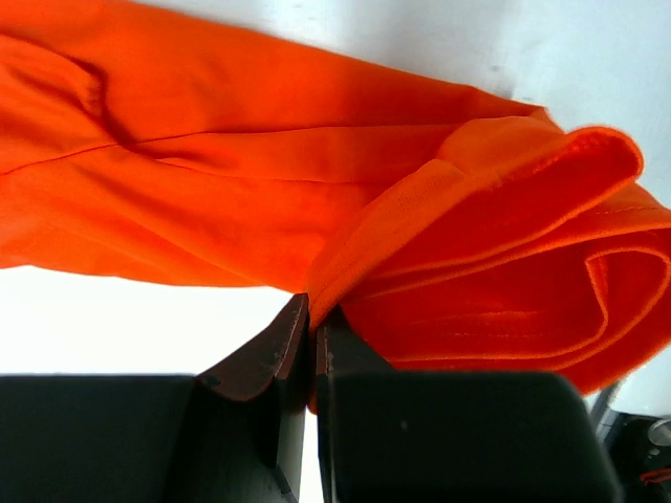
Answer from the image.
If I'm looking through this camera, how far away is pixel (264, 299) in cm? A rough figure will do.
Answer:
31
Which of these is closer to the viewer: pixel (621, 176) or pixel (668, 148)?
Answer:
pixel (621, 176)
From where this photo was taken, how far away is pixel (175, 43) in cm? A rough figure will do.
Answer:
23
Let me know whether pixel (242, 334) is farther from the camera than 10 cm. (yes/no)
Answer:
yes
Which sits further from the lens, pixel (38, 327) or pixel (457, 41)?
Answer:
pixel (38, 327)
